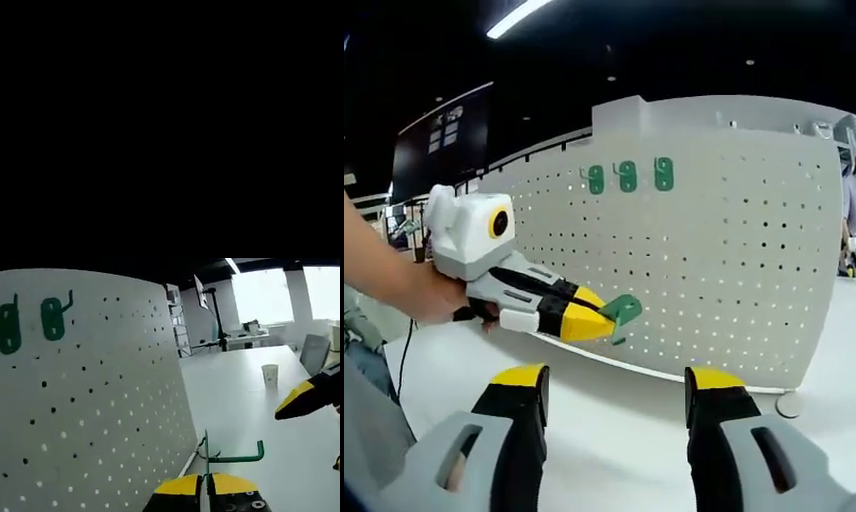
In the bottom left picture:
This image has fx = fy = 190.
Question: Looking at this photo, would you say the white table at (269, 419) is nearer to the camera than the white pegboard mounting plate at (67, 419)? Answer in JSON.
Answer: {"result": false}

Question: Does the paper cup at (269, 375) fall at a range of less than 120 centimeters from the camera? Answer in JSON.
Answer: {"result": true}

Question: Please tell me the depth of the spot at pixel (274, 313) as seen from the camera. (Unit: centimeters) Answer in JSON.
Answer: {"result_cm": 434}

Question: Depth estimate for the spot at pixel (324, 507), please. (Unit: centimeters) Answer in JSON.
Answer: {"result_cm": 16}

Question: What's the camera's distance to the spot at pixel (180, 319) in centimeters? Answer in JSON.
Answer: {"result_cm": 446}

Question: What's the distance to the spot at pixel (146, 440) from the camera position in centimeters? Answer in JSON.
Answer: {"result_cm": 27}

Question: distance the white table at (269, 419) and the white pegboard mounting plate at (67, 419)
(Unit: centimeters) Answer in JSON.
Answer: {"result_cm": 48}

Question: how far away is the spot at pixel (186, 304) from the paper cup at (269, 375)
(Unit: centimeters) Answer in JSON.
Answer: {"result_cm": 495}

